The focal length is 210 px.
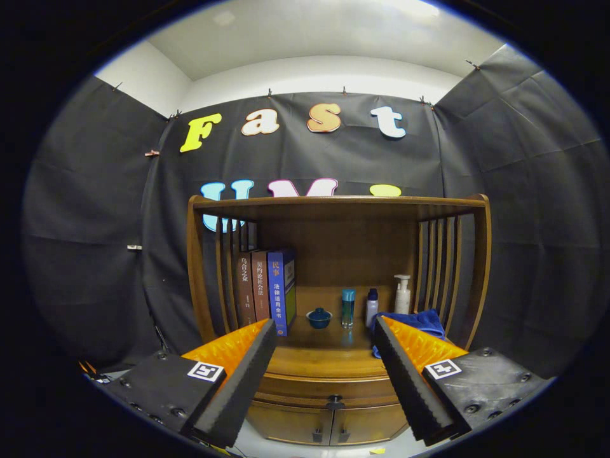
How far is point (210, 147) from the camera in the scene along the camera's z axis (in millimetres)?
1128

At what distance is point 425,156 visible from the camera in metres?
0.973

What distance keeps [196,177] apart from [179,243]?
0.464m

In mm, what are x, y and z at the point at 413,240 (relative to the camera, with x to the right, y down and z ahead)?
(376, 42, 656)

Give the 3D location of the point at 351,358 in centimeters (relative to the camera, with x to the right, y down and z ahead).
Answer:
(9.8, 33.5, 37.7)

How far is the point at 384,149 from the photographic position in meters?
1.000

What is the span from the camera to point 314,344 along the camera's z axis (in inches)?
18.04

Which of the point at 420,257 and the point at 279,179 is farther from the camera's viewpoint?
the point at 279,179

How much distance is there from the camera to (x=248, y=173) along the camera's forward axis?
1086 mm

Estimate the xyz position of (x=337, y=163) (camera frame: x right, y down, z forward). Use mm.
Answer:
(163, -388, 1021)

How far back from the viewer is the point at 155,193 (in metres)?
1.130

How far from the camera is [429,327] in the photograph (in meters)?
0.378

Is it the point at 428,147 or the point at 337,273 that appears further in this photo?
the point at 428,147

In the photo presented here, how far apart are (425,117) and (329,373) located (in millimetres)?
1512

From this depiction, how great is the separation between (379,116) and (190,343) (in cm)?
203.3

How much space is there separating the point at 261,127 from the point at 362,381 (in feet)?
4.489

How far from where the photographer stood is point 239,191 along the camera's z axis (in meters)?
1.087

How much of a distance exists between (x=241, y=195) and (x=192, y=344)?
1.155m

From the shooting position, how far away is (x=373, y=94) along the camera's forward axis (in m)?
1.028

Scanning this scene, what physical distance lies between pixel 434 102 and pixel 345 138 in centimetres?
81.4

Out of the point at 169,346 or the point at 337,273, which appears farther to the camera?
the point at 169,346
